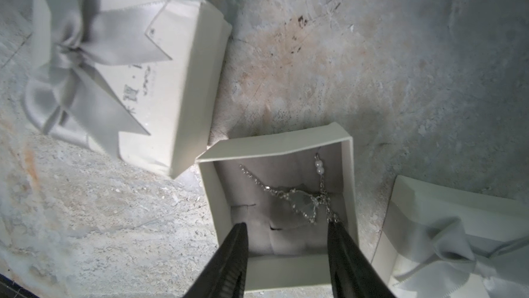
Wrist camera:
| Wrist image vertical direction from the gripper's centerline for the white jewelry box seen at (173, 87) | Up. |
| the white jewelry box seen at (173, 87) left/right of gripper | Left. |
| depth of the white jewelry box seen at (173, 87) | 8.3 cm. |
